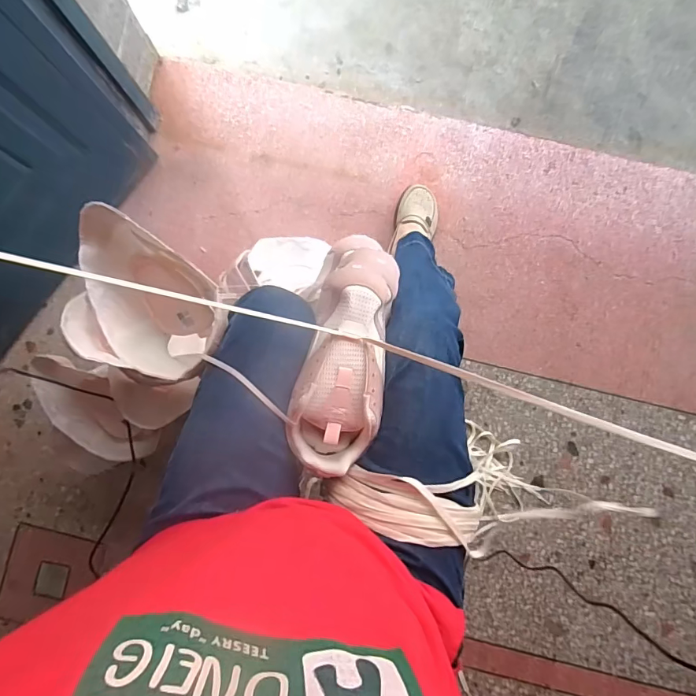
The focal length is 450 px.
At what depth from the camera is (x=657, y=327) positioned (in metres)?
0.964

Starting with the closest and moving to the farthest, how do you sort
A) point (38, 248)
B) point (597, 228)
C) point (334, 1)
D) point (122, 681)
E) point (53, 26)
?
point (122, 681) → point (53, 26) → point (38, 248) → point (597, 228) → point (334, 1)

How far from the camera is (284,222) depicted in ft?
3.140

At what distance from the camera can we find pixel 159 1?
1.074 m

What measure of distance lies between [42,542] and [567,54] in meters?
1.623

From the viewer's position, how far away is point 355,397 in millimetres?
485

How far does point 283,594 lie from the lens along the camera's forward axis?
32.6 centimetres

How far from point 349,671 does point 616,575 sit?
0.928 m

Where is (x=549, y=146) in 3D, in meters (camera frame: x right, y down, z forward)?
(0.456, -0.456, 1.008)

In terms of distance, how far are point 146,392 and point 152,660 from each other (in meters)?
0.474

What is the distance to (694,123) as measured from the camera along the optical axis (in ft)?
3.582

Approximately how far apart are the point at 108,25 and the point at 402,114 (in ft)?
1.966

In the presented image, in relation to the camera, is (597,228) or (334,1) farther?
(334,1)

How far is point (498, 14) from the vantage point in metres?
1.108

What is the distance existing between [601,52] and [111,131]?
114.6 centimetres

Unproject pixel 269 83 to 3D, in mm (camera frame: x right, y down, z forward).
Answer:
(-178, -600, 1014)

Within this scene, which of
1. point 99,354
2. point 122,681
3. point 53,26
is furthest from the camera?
point 53,26

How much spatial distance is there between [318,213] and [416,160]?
0.251 m

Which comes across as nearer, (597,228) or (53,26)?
(53,26)

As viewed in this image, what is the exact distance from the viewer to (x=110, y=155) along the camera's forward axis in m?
0.861

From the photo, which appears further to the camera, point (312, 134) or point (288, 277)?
point (312, 134)

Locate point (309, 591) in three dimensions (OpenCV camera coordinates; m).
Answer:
(-0.029, 0.184, 0.338)

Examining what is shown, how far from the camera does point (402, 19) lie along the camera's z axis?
1080 mm
